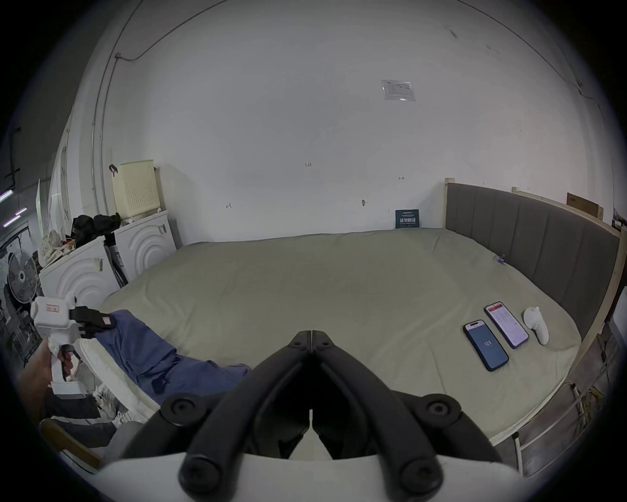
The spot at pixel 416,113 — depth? 890 mm.
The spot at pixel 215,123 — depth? 1034 mm.
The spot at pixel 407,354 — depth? 325 mm.
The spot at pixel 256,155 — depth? 1119 mm.
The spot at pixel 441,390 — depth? 224 mm.
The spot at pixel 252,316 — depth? 497 mm.
